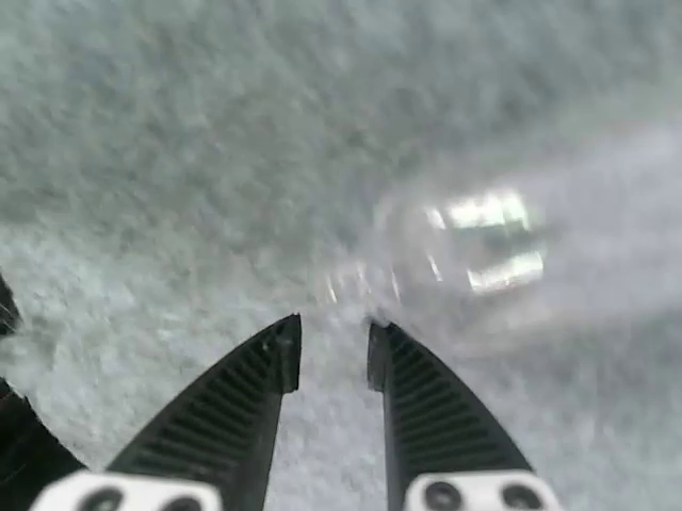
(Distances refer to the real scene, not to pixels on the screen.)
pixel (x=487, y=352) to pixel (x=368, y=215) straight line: 2 inches.
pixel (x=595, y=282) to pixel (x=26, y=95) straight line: 7 inches.
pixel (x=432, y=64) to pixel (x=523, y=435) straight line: 4 inches.
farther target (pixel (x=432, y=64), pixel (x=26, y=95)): Pixel (x=26, y=95).
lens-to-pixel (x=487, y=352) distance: 6 inches.
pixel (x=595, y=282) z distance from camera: 5 inches.
